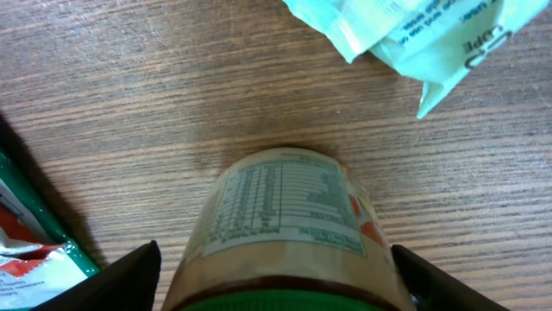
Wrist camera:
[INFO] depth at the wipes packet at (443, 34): 5.8 centimetres.
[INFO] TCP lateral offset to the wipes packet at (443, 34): 3.6 centimetres right.
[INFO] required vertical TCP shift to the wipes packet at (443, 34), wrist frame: 7.0 centimetres up.
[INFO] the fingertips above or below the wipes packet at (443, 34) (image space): Below.
